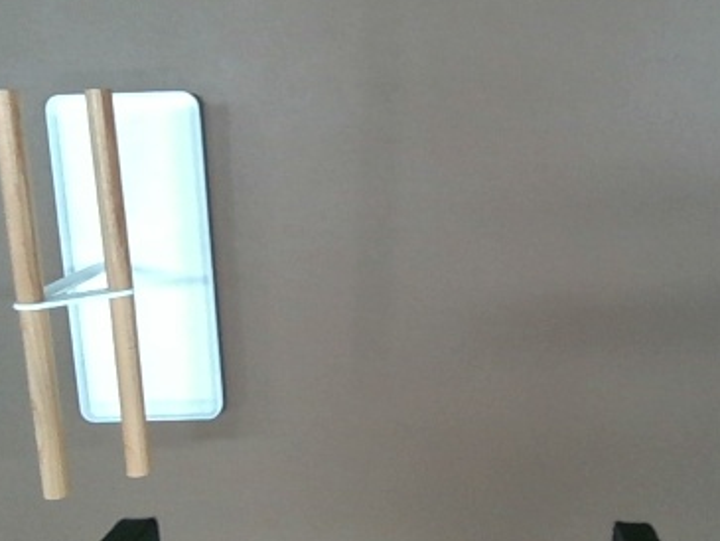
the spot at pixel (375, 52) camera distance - 53.8cm
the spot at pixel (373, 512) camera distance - 59.9cm
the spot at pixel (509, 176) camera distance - 54.6cm
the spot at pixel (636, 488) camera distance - 57.9cm
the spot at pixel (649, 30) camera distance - 52.0cm
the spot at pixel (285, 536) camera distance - 60.8cm
